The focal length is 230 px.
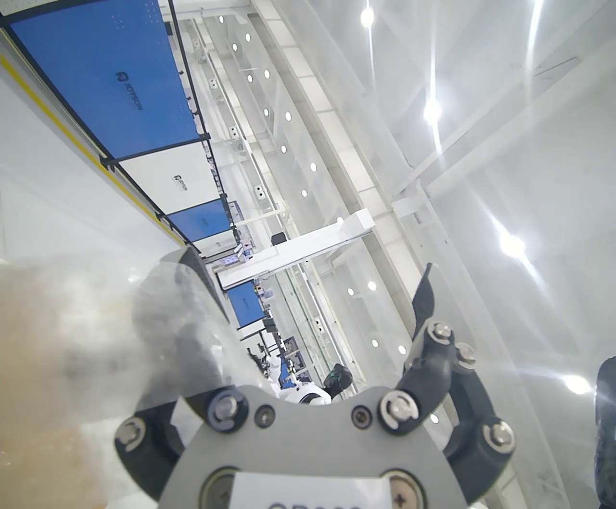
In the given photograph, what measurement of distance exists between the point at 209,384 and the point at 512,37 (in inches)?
193.89

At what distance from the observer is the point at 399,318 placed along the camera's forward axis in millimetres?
5843

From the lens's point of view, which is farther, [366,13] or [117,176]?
[366,13]

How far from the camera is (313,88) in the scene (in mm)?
5755

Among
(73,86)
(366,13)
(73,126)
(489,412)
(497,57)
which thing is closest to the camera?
(489,412)

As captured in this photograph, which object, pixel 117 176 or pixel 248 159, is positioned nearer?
pixel 117 176

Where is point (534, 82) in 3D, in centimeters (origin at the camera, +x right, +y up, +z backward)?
(309.1, 241.8, -285.4)

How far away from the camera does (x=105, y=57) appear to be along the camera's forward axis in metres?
1.522

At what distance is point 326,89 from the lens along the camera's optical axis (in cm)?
583.2

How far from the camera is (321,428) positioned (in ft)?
0.190

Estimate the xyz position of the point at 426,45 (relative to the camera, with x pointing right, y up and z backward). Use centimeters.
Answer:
(192.1, 360.6, -370.4)

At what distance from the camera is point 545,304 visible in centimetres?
381.5

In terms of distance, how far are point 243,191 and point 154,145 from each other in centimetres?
428.7

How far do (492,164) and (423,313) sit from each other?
4.968 m

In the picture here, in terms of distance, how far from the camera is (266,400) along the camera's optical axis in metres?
0.064

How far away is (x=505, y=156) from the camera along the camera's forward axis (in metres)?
3.557

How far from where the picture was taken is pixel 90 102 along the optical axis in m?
1.762

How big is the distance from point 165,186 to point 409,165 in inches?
181.86

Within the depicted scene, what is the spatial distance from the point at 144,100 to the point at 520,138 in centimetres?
489.0

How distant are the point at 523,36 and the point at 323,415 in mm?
4869

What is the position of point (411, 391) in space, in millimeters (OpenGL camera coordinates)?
(28, -39, -64)

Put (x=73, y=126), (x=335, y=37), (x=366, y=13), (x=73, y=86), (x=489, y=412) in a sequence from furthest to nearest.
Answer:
(x=335, y=37) → (x=366, y=13) → (x=73, y=126) → (x=73, y=86) → (x=489, y=412)

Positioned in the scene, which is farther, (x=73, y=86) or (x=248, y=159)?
(x=248, y=159)
